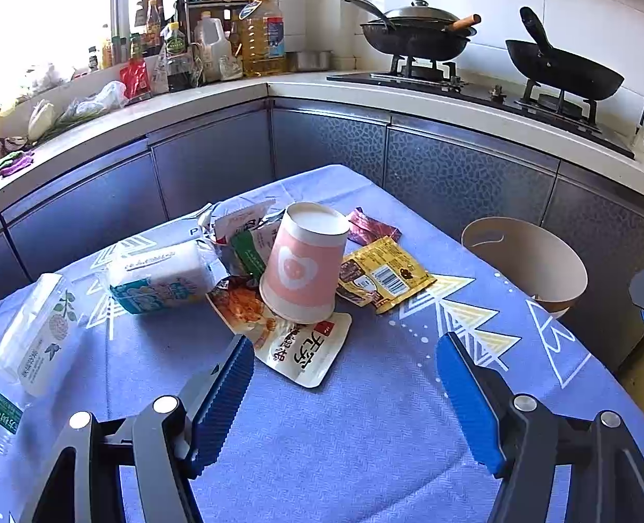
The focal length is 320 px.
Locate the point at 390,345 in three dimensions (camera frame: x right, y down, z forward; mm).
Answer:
(58, 72, 262)

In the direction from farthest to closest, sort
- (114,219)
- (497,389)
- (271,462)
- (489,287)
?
(114,219) > (489,287) > (271,462) > (497,389)

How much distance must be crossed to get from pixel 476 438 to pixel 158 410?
0.09m

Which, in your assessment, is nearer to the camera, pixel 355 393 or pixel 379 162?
pixel 355 393

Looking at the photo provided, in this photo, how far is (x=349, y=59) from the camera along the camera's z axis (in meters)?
1.09

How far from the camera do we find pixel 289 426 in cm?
21.1

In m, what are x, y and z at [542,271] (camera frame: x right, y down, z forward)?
(0.387, 0.018, 0.467)

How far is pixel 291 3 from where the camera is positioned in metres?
0.95

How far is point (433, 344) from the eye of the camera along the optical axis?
0.852 feet

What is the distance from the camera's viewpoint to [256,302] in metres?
0.28

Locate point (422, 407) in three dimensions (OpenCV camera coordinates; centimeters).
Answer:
(7.5, 11.1, 21.6)

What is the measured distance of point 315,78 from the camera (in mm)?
806

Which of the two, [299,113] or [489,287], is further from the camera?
[299,113]

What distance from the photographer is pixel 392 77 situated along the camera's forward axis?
0.74 m

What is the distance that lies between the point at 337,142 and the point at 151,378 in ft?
2.25

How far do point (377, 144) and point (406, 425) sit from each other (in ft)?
2.06

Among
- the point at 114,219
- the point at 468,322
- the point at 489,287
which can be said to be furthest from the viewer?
the point at 114,219

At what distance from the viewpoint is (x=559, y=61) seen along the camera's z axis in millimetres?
417

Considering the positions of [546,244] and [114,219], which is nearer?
[546,244]

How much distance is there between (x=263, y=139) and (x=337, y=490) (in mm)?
893

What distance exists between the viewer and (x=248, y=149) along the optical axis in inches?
33.79

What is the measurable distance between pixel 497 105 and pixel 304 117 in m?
0.49

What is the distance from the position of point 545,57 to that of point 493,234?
409 mm
